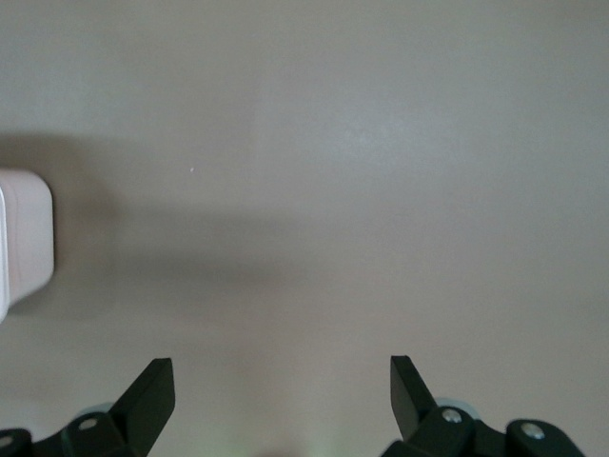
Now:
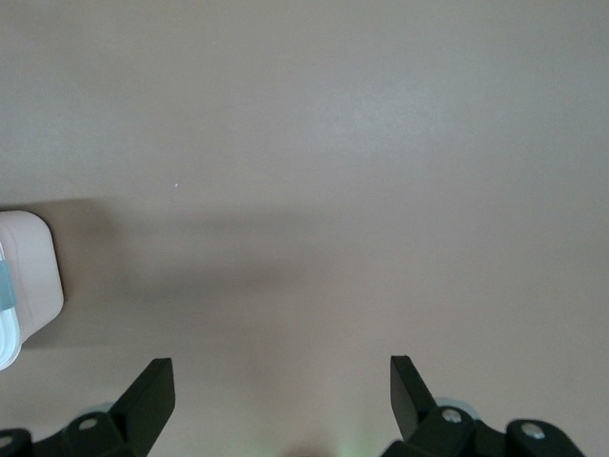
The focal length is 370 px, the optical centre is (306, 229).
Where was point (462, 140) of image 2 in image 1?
[480, 170]
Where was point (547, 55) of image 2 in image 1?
[571, 102]
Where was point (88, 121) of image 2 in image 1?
[110, 90]
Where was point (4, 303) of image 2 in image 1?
out of view
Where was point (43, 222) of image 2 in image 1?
[46, 185]
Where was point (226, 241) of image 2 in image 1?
[233, 234]
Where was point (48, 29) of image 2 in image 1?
out of view
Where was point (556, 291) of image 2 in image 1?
[544, 328]
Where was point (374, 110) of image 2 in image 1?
[400, 128]
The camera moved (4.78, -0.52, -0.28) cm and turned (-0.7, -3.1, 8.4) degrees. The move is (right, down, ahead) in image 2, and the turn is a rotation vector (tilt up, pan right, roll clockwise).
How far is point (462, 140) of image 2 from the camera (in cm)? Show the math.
Match in image 1: (480, 170)
Lens distortion: small
Without the rotation = (480, 170) rotated by (0.7, 3.1, -8.4) degrees = (494, 137)
Disparity in x = 494 − 462 = 32 px
Pixels from centre = 494 − 306 = 188 px
Depth = (focal length × move right − pixels from centre × move ahead) / disparity = (370 × 4.78 − 188 × (-0.28)) / 32 = (1768.6 − (-52.64)) / 32 = 1821.24 / 32 = 56.9 cm
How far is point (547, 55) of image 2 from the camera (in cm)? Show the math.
Match in image 1: (571, 102)
Lens distortion: small
Without the rotation = (571, 102) rotated by (0.7, 3.1, -8.4) degrees = (581, 51)
Disparity in x = 581 − 547 = 34 px
Pixels from centre = 581 − 306 = 275 px
Depth = (focal length × move right − pixels from centre × move ahead) / disparity = (370 × 4.78 − 275 × (-0.28)) / 34 = (1768.6 − (-77)) / 34 = 1845.6 / 34 = 54.3 cm
